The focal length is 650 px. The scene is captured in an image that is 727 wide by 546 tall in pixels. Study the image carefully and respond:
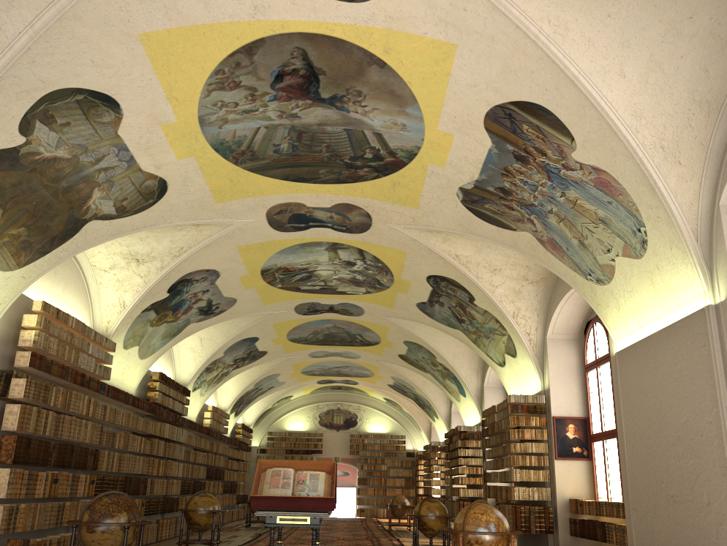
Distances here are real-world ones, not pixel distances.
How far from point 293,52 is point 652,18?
15.4 ft

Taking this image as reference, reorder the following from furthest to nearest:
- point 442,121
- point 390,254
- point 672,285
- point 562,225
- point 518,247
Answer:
point 390,254, point 518,247, point 562,225, point 442,121, point 672,285

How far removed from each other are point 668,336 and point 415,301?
1036 cm

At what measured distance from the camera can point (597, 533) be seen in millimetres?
13052

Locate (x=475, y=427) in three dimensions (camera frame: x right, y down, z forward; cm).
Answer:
(398, 552, 2303)

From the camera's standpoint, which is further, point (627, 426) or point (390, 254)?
point (390, 254)

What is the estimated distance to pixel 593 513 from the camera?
13.2 meters

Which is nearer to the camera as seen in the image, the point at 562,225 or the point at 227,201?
the point at 562,225

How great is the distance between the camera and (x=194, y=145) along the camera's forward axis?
1137cm

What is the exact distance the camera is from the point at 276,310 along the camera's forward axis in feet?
72.0

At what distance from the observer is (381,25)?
341 inches

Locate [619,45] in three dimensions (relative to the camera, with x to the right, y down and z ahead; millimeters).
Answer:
(3089, -2743, 7890)

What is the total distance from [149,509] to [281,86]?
13939mm

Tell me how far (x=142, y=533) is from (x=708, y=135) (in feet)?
33.6

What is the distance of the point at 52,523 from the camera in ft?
41.4

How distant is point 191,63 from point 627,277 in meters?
7.48

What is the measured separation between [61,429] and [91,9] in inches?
335

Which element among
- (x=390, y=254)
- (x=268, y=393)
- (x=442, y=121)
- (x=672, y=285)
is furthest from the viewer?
(x=268, y=393)

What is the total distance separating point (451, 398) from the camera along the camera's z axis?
26954 mm

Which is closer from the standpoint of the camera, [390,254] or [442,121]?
[442,121]

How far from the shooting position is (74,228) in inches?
470

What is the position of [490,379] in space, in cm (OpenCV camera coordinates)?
(458, 384, 2332)

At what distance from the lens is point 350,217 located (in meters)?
14.8
